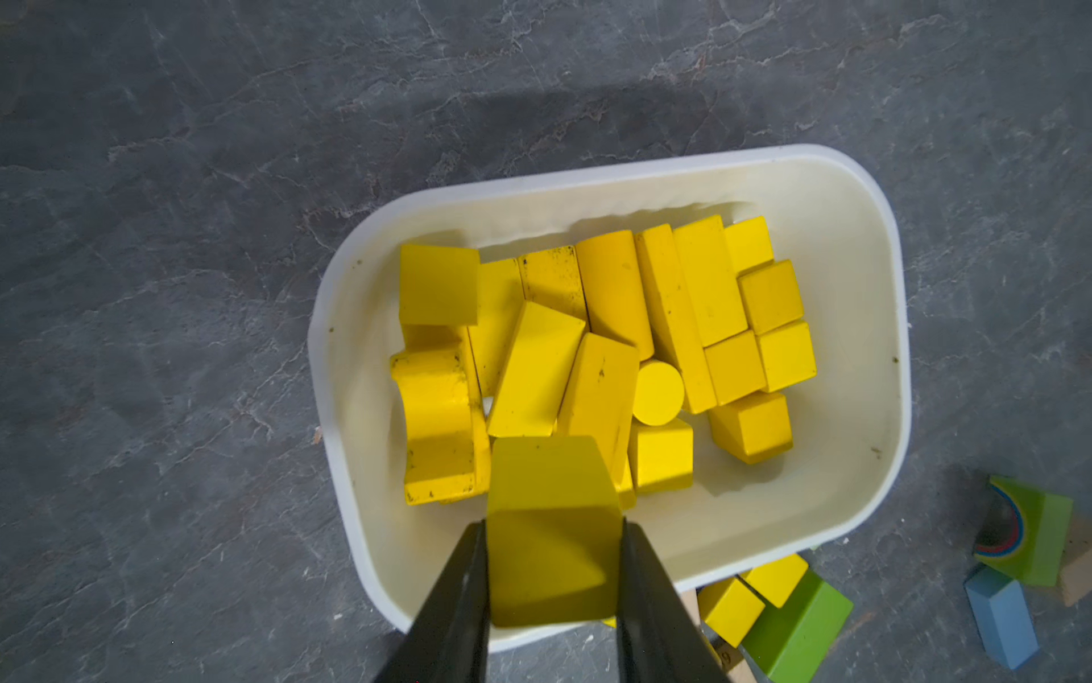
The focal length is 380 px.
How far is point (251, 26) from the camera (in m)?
0.17
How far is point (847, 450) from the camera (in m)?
0.19
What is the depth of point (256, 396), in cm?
18.4
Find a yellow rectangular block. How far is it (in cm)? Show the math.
Position in the image: (673, 319)
Edge pixels: (649, 229), (695, 413)
Apparent span = sqrt((695 - 649)^2 + (413 - 229)^2) = 190 px
Actual span: about 8.9 cm
Depth = focal length * actual span / apparent span = 380 * 8.9 / 190 = 17.8 cm
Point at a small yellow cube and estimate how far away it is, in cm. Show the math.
Position in the image: (768, 288)
Edge pixels: (762, 267), (780, 325)
Apparent span = sqrt((780 - 762)^2 + (325 - 267)^2) = 61 px
Actual span: about 3.0 cm
Depth = focal length * actual span / apparent span = 380 * 3.0 / 61 = 18.7 cm
